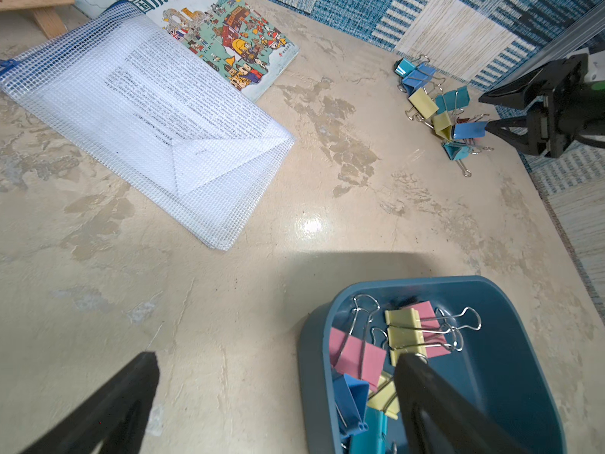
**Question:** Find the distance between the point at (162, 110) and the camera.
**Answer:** 24.1cm

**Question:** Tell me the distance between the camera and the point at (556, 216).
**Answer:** 60.2cm

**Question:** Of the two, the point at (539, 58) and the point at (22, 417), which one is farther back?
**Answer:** The point at (539, 58)

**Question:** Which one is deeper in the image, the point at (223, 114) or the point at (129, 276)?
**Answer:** The point at (223, 114)

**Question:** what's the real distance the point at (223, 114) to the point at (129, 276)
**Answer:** 17.7cm

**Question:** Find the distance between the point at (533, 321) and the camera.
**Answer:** 41.6cm

